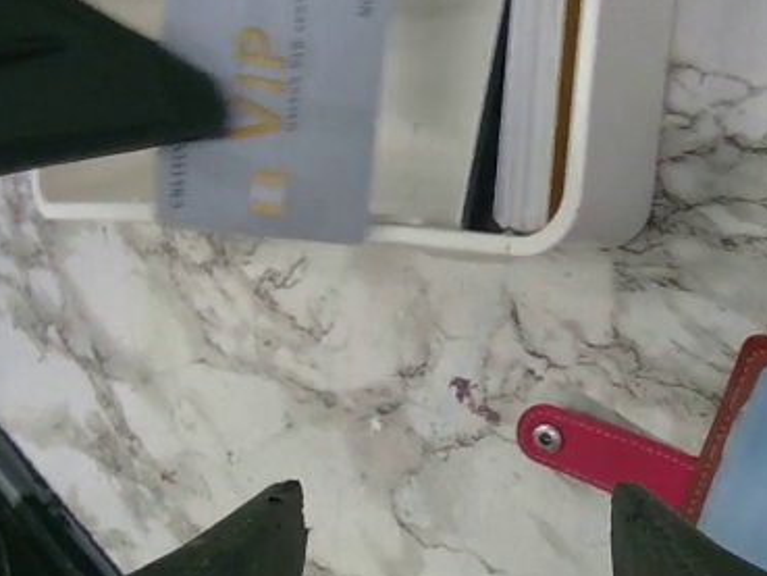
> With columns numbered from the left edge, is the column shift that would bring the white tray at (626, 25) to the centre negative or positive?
negative
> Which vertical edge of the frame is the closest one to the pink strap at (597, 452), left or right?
right
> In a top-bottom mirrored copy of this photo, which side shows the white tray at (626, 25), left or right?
right
